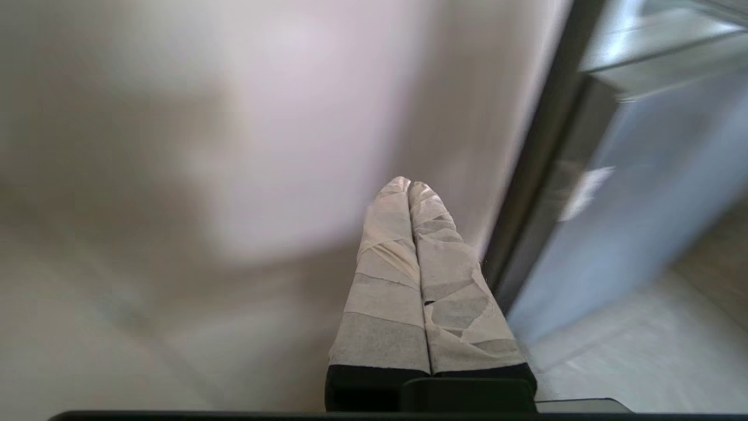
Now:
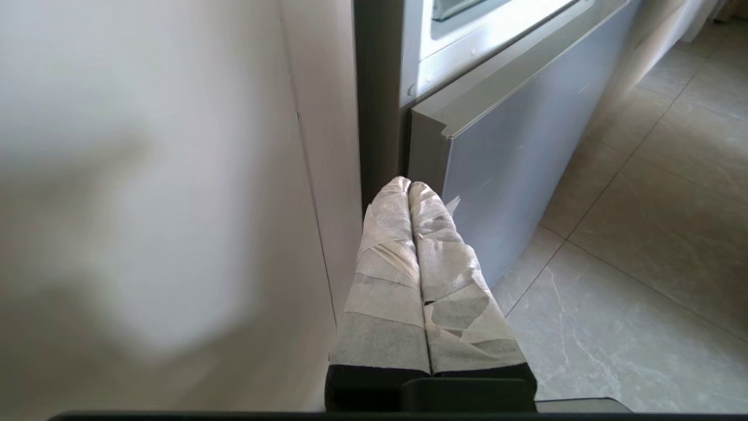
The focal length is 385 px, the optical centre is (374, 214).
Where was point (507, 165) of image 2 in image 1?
[664, 160]
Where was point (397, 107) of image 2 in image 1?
[575, 71]
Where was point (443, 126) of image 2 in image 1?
[616, 91]
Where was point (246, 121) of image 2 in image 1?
[465, 45]
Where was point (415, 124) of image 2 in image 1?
[589, 89]
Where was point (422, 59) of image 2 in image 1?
[617, 31]
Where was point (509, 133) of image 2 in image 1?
[679, 123]
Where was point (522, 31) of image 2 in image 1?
[726, 29]
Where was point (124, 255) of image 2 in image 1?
[355, 121]
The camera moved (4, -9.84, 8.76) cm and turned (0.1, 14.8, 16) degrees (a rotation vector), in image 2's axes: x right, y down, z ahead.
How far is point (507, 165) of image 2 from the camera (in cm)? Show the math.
Match in image 1: (664, 160)
Lens distortion: small
With the camera's turn undone = (664, 160) rotated by (-0.1, -14.8, -16) degrees = (511, 113)
Parallax in y = 113 - 165 = -52 px
Pixels from centre = 113 - 214 = -101 px
Depth = (focal length * move down - pixels from centre * move ahead) / parallax = (385 * (-9.84) - (-101) * 8.76) / (-52) = (-3788.4 - (-884.76)) / (-52) = -2903.64 / (-52) = 55.8 cm
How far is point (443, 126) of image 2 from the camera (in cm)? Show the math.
Match in image 1: (616, 91)
Lens distortion: small
With the camera's turn undone = (616, 91) rotated by (-0.1, -14.8, -16) degrees = (458, 62)
Parallax in y = 62 - 126 = -64 px
Pixels from centre = 62 - 214 = -152 px
Depth = (focal length * move down - pixels from centre * move ahead) / parallax = (385 * (-9.84) - (-152) * 8.76) / (-64) = (-3788.4 - (-1331.52)) / (-64) = -2456.88 / (-64) = 38.4 cm
